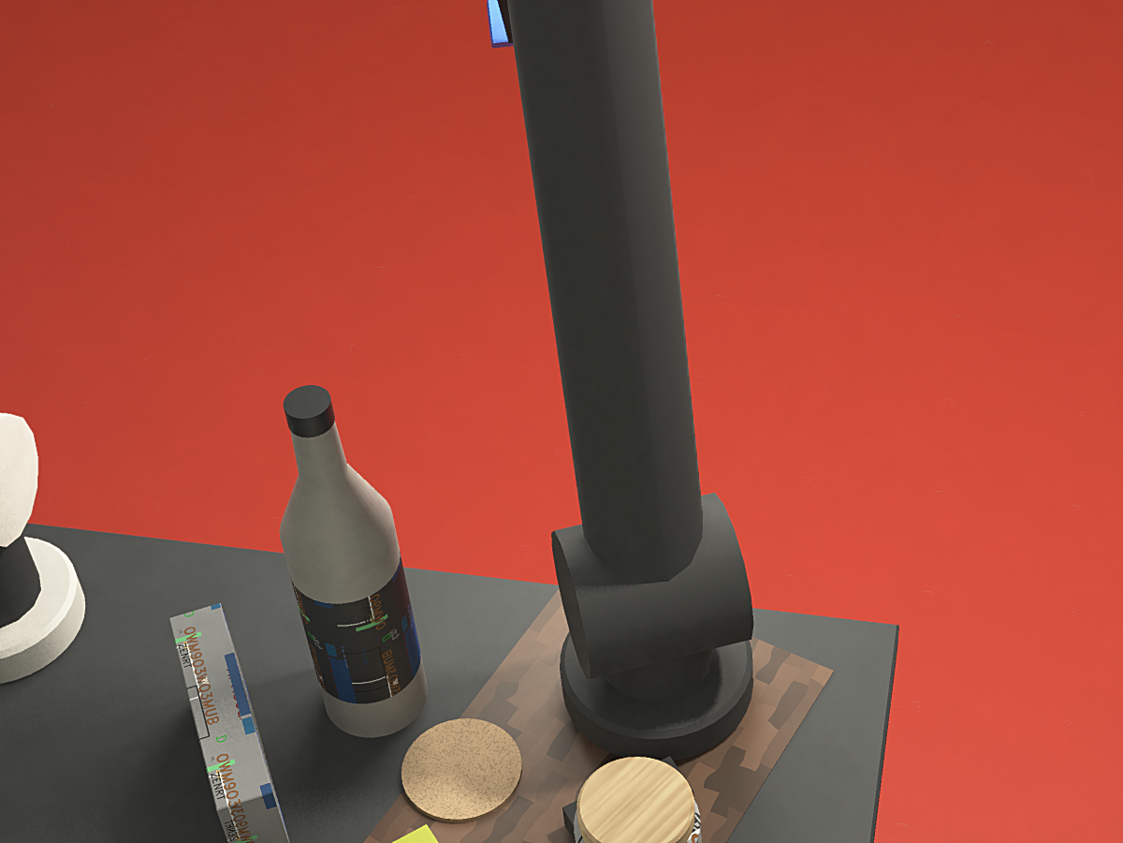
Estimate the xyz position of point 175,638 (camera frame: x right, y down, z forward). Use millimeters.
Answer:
(-269, 151, 1361)

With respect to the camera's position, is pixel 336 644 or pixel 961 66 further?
pixel 961 66

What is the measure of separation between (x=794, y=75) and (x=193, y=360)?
1.058 m

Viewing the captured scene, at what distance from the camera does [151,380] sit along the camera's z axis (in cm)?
268.6

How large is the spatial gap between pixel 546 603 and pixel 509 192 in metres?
1.520

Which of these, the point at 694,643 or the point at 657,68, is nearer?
the point at 657,68

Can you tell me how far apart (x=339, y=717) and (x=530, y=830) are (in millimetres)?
166

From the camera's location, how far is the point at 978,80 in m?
3.029

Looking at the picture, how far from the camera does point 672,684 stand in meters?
1.351

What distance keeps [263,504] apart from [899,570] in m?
0.808

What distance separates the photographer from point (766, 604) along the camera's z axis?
232.2 centimetres

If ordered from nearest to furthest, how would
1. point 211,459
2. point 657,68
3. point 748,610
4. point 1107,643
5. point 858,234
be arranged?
point 657,68 < point 748,610 < point 1107,643 < point 211,459 < point 858,234

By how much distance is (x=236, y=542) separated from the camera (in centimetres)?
245.9

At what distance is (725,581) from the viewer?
4.235ft

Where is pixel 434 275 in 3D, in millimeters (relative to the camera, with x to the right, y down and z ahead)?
(-182, -209, 2797)

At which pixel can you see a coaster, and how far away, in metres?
(461, 770), 1.372 metres

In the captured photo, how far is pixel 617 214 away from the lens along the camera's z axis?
112.8 cm

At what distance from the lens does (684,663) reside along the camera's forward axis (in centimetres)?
134.2
